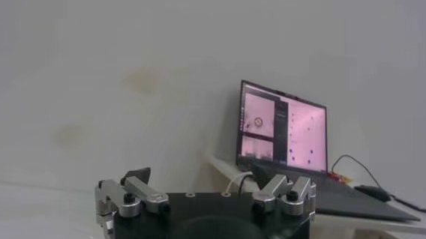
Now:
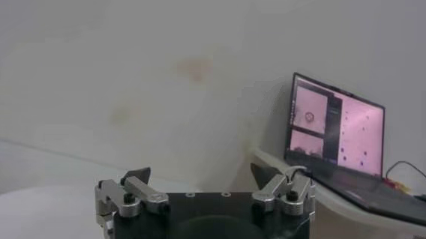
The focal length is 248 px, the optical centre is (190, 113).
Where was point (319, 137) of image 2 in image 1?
[269, 140]
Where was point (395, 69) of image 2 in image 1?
[333, 71]
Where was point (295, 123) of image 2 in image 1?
[245, 129]
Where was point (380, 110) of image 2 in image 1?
[322, 110]
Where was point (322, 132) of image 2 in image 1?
[272, 136]
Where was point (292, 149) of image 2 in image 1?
[243, 155]
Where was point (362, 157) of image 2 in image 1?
[309, 156]
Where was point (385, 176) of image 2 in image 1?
[330, 171]
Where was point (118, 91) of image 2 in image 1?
[62, 109]
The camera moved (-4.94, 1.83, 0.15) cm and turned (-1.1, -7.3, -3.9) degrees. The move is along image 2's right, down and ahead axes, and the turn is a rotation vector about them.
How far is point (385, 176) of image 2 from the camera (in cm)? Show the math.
Match in image 1: (330, 171)
Lens distortion: small
With the camera's turn undone = (330, 171) rotated by (1.1, 7.3, 3.9) degrees = (370, 182)
Shift in x = 370 - 385 = -15 px
Pixels from centre = 370 - 190 = 180 px
Depth = (focal length · move right - pixels from centre · move ahead) / shift = (248 · (-4.94) - 180 · 0.15) / (-15) = (-1225.12 - 27) / (-15) = -1252.12 / (-15) = 83.5 cm
